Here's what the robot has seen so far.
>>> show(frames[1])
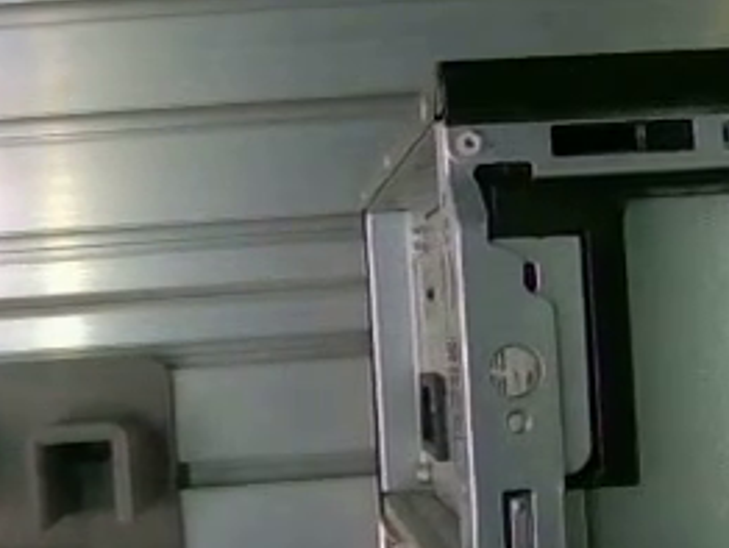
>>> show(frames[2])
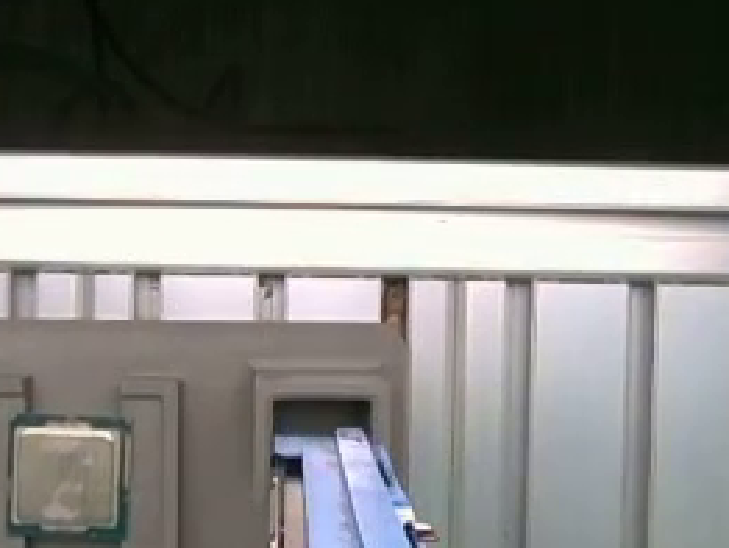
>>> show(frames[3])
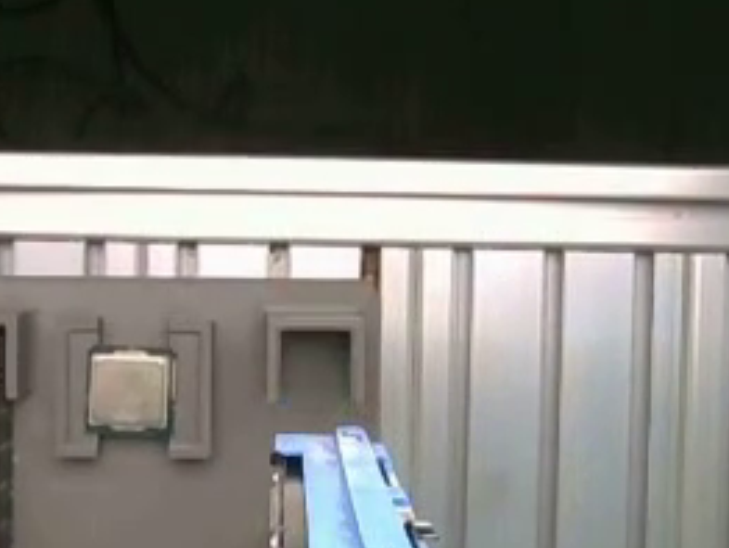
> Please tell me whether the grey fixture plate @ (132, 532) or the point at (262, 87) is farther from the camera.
the point at (262, 87)
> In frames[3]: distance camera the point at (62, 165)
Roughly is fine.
0.47 m
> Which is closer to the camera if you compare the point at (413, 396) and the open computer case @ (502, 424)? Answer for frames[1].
the open computer case @ (502, 424)
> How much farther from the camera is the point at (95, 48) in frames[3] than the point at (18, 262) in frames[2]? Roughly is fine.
0.94 m
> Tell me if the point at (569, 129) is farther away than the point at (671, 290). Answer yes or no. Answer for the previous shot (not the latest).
yes
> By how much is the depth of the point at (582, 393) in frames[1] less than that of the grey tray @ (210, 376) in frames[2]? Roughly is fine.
0.14 m
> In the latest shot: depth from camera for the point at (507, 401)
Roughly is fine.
0.48 m
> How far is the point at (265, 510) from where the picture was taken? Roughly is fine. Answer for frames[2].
0.34 m
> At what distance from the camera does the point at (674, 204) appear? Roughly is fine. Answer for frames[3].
0.49 m
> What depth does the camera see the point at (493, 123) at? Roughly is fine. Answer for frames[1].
0.20 m
